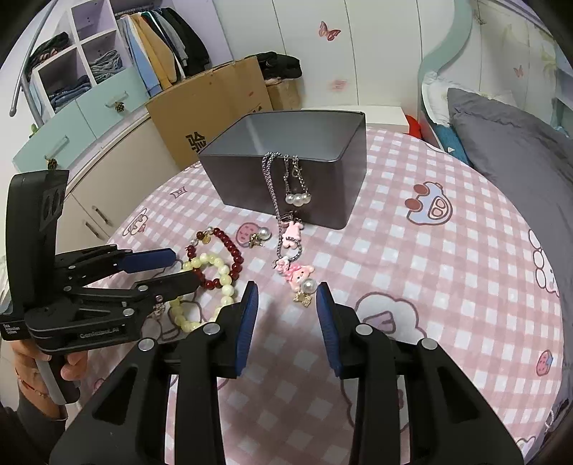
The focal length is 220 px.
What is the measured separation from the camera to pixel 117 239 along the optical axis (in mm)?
260

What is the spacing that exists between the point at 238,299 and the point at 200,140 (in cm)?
85.3

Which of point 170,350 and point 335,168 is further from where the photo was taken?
point 335,168

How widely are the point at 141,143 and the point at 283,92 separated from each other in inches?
29.18

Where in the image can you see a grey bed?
(508, 142)

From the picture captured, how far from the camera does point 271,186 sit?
16.7cm

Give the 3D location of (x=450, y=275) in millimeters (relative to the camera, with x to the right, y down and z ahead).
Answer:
(123, 32, 130)

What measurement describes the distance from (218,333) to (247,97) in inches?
35.19

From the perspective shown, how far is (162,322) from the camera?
160mm

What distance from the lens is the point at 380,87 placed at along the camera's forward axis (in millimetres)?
997

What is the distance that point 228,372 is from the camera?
2.56 inches

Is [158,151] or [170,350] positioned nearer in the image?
[170,350]

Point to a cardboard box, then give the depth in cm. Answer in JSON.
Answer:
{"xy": [211, 104], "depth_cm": 66.8}

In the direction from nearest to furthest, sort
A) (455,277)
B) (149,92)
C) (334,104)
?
1. (455,277)
2. (149,92)
3. (334,104)

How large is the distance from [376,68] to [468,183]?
3.876ft

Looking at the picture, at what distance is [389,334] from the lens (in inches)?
4.71

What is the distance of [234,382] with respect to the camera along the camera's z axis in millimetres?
120

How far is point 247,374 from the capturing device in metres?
0.123

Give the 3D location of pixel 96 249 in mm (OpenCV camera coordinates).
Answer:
(-180, 16, 154)
